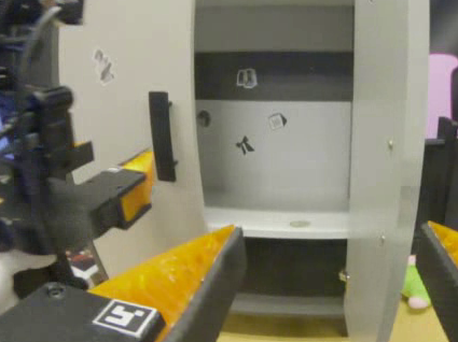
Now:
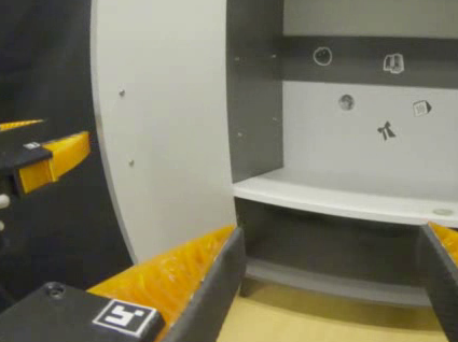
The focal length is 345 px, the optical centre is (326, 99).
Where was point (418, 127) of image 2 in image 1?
[274, 140]
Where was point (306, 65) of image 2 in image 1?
hidden
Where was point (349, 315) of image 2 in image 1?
[238, 329]
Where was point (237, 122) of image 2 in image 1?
hidden
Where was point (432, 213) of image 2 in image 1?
[289, 226]
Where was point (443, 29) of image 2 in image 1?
[294, 41]
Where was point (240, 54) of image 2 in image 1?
hidden
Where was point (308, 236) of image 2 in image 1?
hidden
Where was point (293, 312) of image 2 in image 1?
hidden
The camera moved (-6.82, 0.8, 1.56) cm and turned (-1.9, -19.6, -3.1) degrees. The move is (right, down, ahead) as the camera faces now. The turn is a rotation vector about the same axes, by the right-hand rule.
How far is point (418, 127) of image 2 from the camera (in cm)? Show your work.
In image 1: (274, 140)
Lens distortion: too large to triangulate
Depth by eye ≈ 82.9 cm
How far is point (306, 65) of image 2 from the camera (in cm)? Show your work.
In image 1: hidden, so can't triangulate
Depth by eye ≈ 88.5 cm
